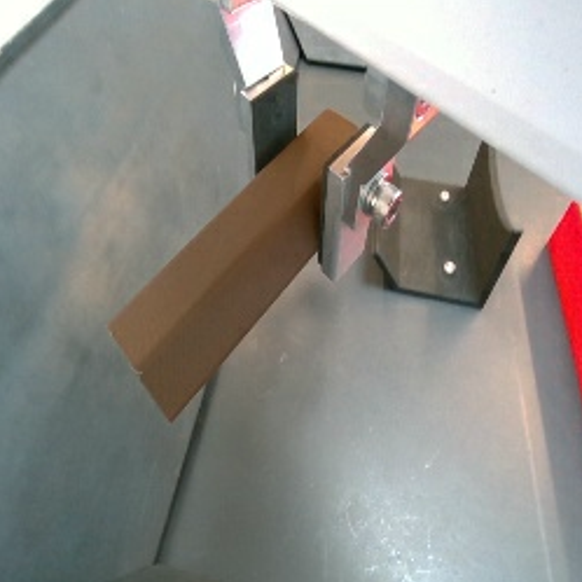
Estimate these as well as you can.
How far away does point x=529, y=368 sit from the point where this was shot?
It's 30.3 cm away.

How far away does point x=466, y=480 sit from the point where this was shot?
It's 26.2 cm away.

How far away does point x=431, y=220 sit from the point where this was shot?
It's 37.3 cm away.

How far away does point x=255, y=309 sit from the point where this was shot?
It's 12.5 cm away.

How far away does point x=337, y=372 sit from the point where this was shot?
It's 30.2 cm away.

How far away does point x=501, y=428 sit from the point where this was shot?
It's 28.0 cm away.

